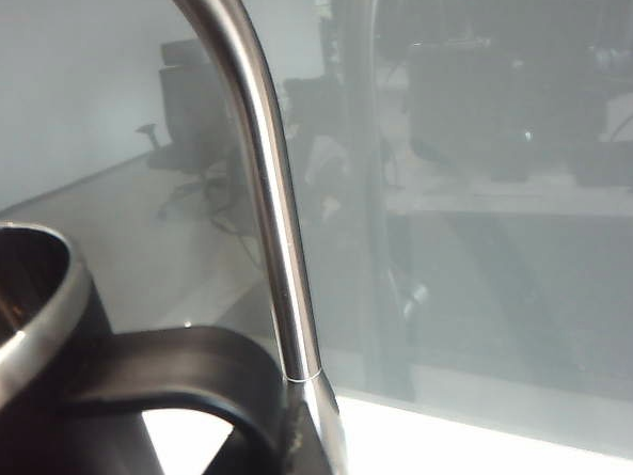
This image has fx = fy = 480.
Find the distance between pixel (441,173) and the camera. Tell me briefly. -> 11.1 inches from the camera.
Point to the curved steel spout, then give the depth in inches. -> (262,184), 9.4 inches
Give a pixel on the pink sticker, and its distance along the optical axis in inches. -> I don't see any pink sticker in this image.
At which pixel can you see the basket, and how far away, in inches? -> I can't tell, because I don't see any basket.
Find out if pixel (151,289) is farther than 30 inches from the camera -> no
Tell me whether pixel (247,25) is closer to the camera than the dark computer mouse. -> There isn't a dark computer mouse in this view.
